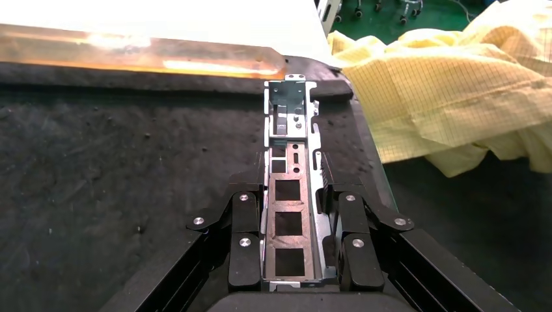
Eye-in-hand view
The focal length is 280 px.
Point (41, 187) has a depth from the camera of 6.8 in.
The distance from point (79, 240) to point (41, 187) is 1.7 in.
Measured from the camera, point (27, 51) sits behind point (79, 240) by 2.2 in.
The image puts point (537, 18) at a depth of 14.1 in.
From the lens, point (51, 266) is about 6.0 in away.
